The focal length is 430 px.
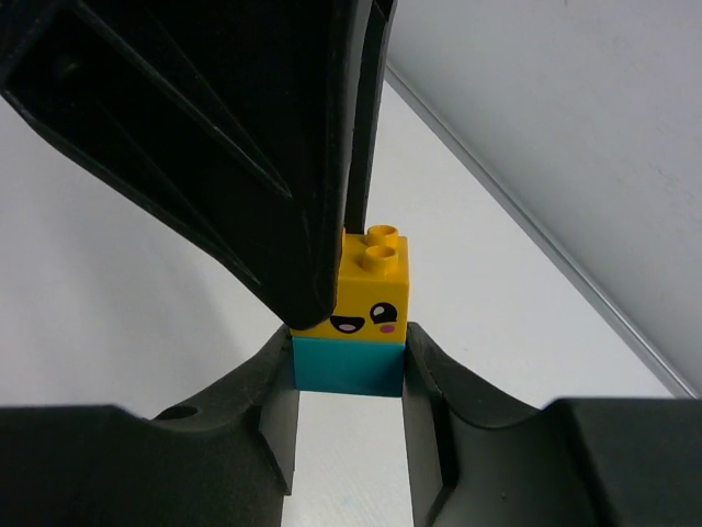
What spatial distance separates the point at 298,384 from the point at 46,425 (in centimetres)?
9.8

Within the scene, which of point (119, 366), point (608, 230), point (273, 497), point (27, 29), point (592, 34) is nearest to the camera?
point (27, 29)

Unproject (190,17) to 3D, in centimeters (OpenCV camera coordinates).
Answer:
(-2.6, -4.0, 6.8)

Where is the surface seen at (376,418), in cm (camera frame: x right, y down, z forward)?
(1.8, 13.4, 37.8)

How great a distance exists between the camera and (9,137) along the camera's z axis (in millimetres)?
427

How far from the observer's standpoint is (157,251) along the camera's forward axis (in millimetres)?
406

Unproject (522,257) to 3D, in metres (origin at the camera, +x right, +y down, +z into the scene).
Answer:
(0.203, -0.011, 0.525)

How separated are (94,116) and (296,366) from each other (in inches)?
3.16

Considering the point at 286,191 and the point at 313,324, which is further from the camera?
the point at 313,324

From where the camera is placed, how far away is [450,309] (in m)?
0.457

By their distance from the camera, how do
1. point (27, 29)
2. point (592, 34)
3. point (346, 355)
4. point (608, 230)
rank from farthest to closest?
1. point (608, 230)
2. point (592, 34)
3. point (346, 355)
4. point (27, 29)

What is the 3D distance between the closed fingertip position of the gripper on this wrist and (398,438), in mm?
262

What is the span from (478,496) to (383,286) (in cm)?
6.0

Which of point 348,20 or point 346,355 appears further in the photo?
point 346,355

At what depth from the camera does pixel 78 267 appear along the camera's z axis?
379 millimetres

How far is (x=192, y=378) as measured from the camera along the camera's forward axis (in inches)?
14.04

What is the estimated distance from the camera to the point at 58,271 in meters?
0.373

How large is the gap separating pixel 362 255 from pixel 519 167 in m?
0.544

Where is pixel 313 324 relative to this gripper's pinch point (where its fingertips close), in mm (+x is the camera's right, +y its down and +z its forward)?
(-9, -8, -37)

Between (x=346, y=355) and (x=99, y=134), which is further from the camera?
(x=346, y=355)

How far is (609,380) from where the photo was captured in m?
0.464

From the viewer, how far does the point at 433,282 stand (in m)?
0.470

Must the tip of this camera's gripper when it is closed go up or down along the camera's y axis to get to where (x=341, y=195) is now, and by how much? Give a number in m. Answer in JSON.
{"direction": "up", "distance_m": 0.038}

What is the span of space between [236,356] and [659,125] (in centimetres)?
48.8

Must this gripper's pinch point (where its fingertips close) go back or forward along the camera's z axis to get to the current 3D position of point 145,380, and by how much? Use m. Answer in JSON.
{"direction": "forward", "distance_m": 0.198}

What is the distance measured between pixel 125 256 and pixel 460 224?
0.366m

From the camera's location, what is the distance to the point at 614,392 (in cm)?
45.9
